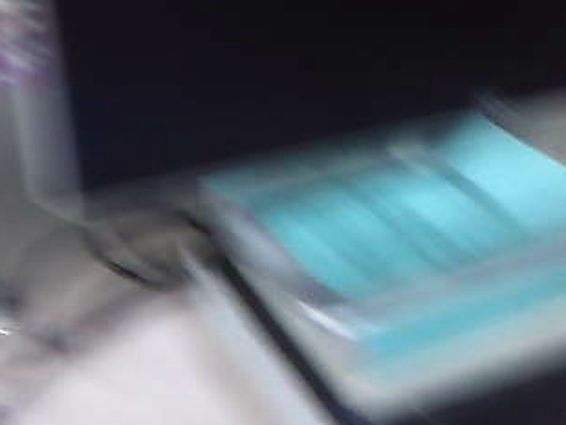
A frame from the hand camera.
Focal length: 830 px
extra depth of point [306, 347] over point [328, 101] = 7.2 cm
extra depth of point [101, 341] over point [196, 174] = 16.7 cm
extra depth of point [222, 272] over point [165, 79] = 20.0 cm
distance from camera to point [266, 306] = 53.8 cm
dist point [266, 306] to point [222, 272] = 5.1 cm
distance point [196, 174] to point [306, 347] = 14.8 cm
